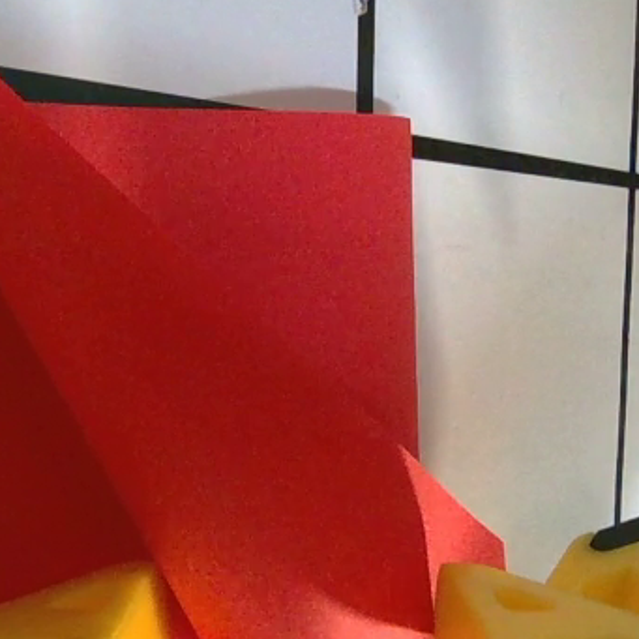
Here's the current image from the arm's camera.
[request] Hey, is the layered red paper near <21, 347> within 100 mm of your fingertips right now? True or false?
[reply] True
